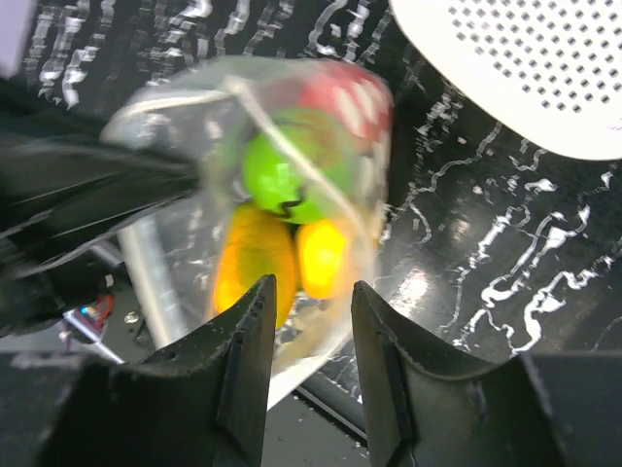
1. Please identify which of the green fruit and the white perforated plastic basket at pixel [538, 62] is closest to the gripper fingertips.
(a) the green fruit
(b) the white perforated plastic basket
a
